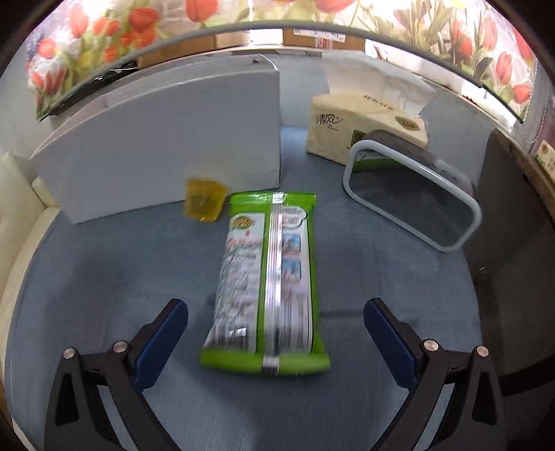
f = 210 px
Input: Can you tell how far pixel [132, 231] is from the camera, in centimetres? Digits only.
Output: 18.6
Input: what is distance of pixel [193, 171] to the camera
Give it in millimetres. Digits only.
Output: 180
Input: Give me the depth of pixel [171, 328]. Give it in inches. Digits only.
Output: 3.4
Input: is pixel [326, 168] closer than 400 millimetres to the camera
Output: yes
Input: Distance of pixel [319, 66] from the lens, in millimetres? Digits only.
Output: 285
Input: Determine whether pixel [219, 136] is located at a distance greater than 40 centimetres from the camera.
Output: no
